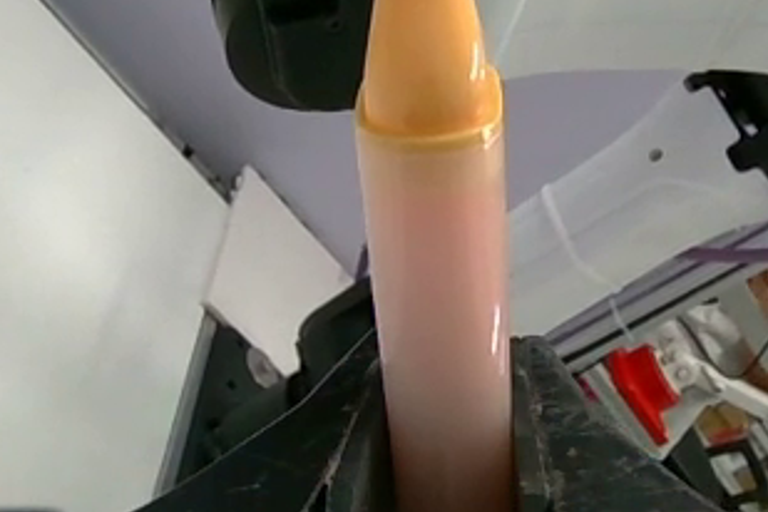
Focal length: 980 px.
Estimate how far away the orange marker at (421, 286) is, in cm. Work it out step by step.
Real size ~ 1.3 cm
Opposite edges: (374, 289), (505, 283)
Size in the image = sqrt((505 - 374)**2 + (289 - 283)**2) = 131 px
Distance from the camera = focal length * real size / size in the image = 980 * 1.3 / 131 = 9.7 cm
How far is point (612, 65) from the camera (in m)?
0.335
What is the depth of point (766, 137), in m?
0.405
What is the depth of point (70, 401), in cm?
47.1
